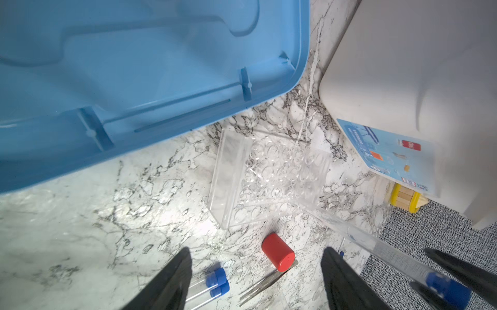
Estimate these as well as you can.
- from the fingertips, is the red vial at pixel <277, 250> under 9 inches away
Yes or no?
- yes
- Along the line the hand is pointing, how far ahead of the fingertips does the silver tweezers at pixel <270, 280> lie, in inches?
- 4.1 inches
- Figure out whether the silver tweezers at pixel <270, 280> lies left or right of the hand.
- right
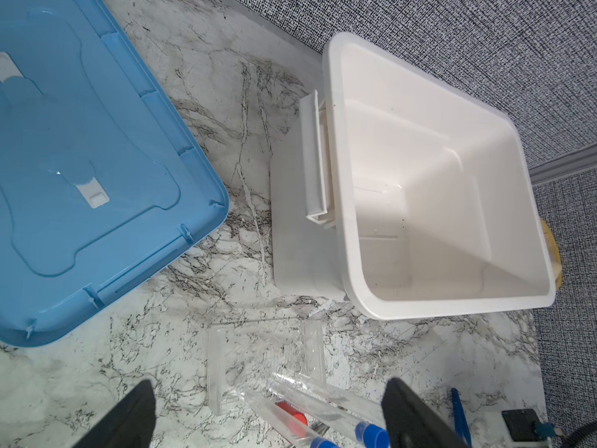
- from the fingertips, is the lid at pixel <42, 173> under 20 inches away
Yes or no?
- yes
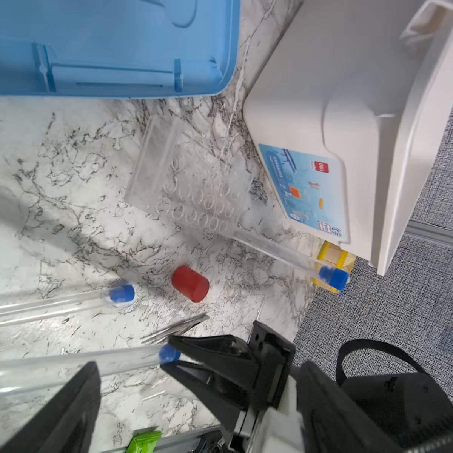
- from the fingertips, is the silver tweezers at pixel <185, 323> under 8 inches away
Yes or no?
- no
